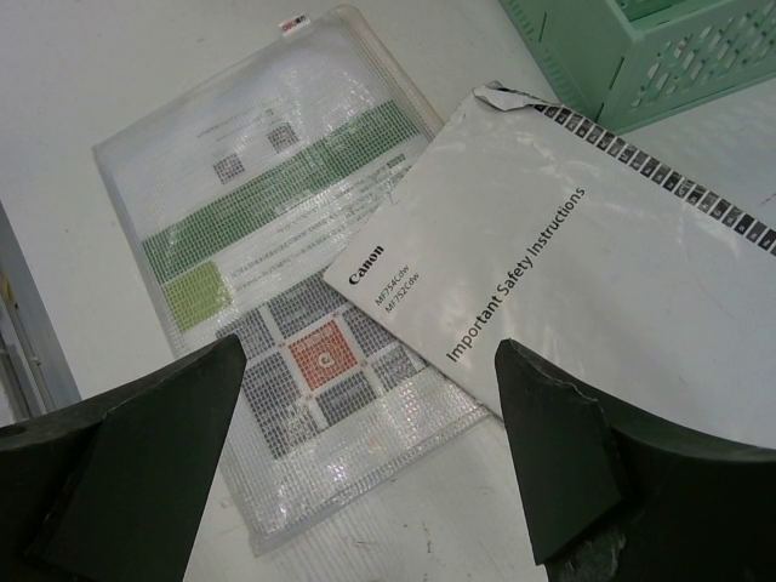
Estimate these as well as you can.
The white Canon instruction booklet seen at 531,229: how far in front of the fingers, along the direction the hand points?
13.5 centimetres
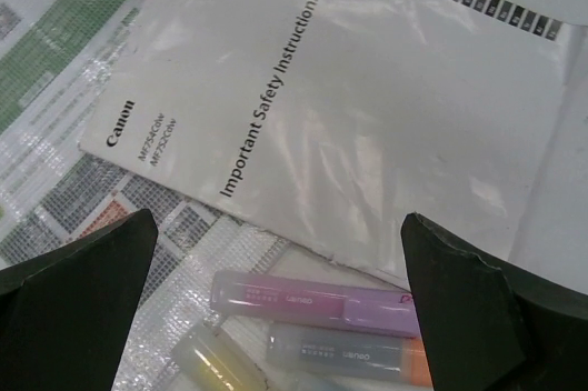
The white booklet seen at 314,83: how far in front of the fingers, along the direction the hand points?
12.2 centimetres
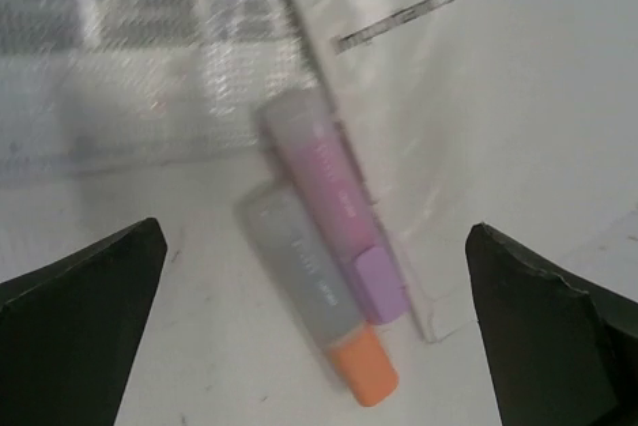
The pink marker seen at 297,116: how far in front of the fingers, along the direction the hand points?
7.2 centimetres
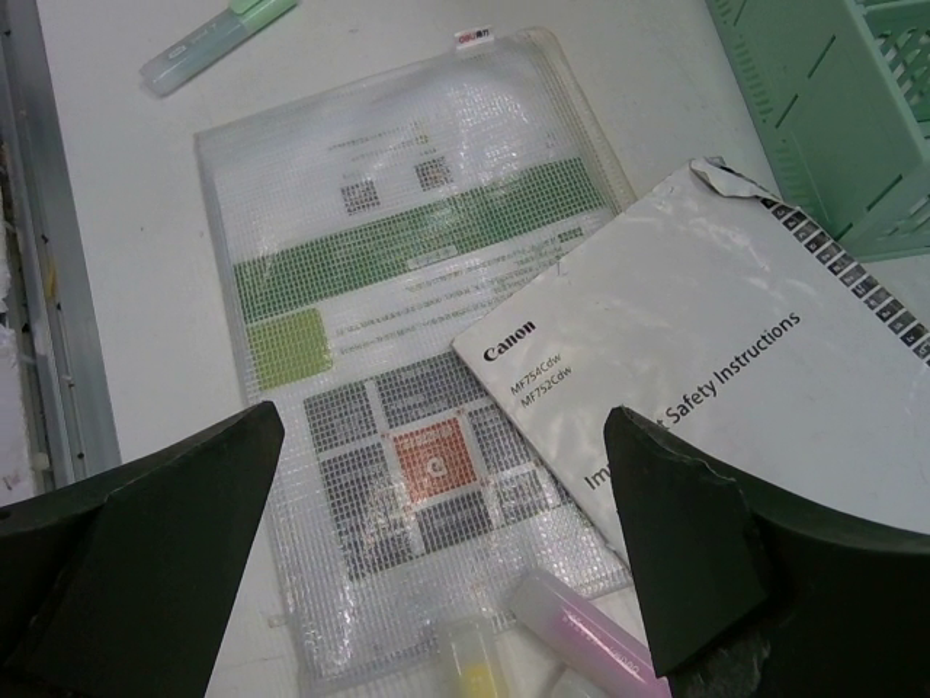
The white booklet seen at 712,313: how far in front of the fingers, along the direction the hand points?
11.2 centimetres
